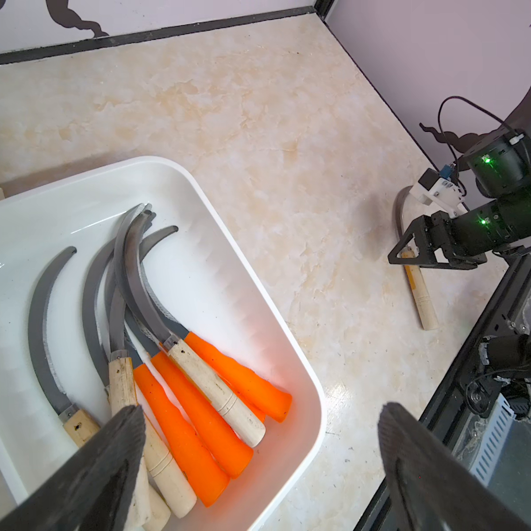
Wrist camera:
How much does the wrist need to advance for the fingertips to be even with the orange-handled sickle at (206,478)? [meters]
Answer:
around 0.104 m
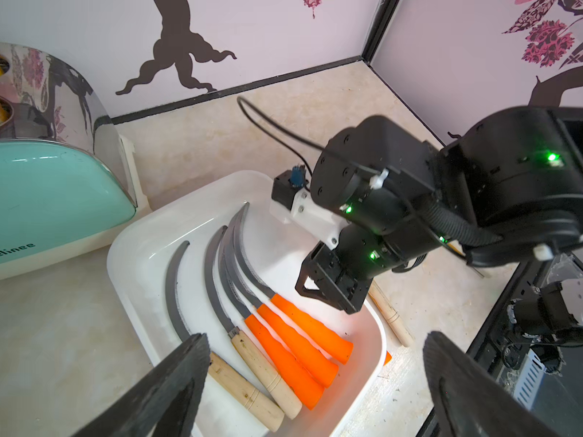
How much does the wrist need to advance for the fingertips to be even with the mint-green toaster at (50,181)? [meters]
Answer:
around 0.172 m
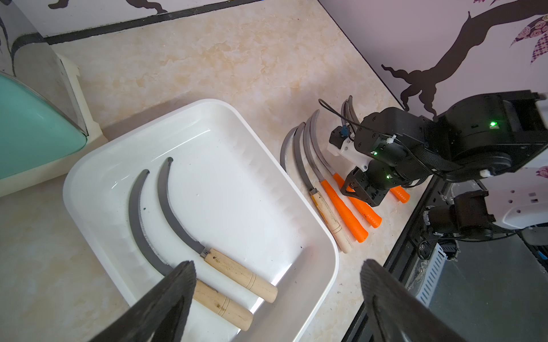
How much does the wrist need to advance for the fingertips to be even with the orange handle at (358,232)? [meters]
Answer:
around 0.238 m
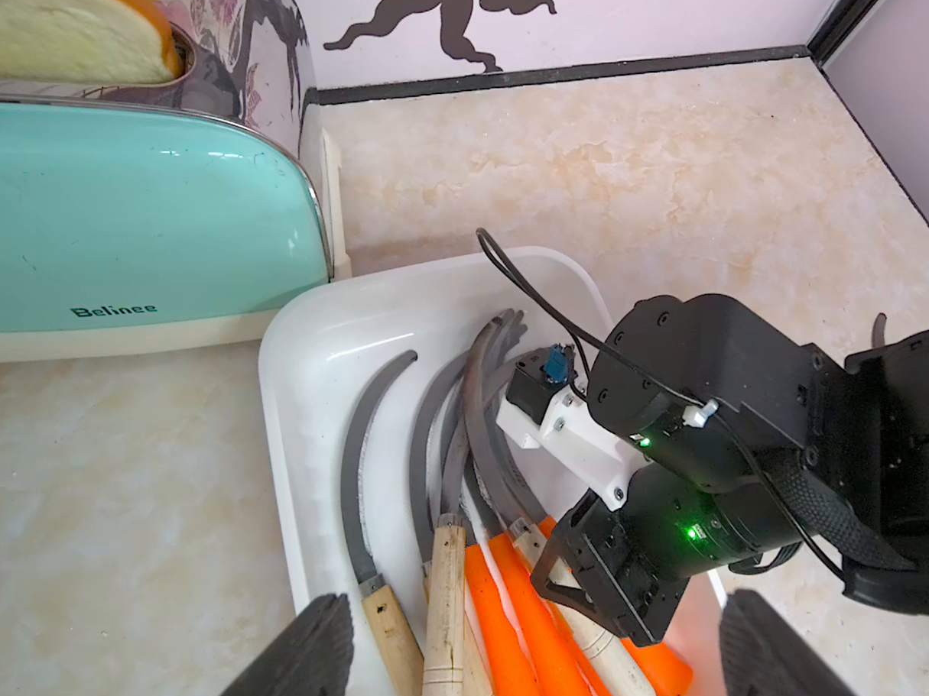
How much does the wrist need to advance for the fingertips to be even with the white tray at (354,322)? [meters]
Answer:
around 0.280 m
